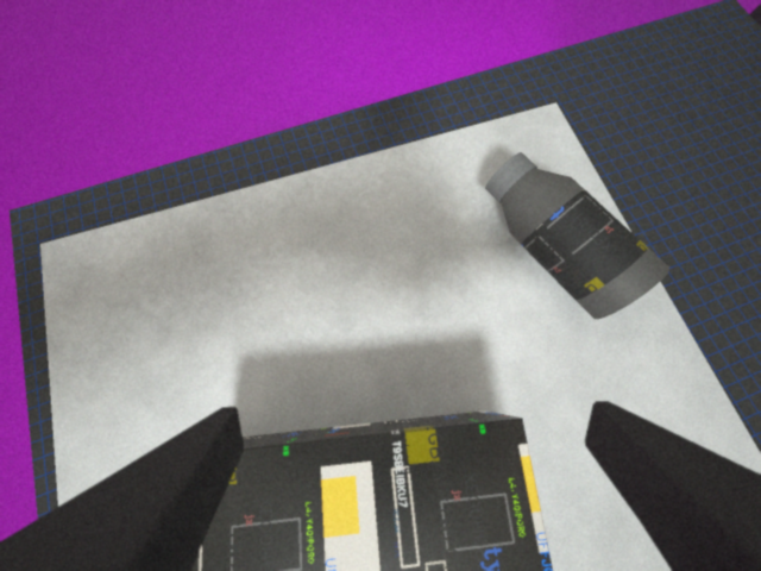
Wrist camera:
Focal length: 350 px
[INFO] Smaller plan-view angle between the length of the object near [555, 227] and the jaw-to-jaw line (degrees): 52
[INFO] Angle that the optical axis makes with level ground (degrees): 73
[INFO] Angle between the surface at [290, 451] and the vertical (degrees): 88
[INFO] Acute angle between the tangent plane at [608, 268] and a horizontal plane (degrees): 33
